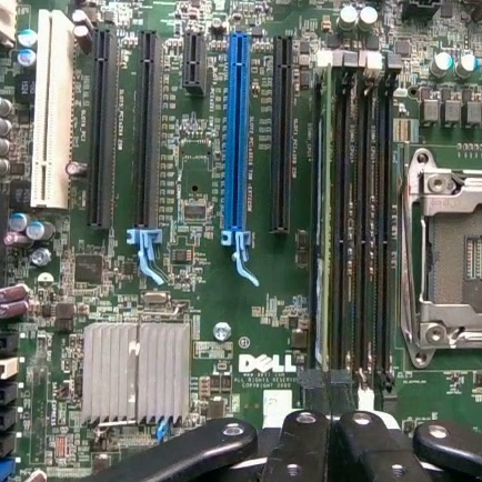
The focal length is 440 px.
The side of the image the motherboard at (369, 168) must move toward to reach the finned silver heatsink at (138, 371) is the left.
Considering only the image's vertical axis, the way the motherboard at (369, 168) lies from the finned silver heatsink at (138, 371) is up.
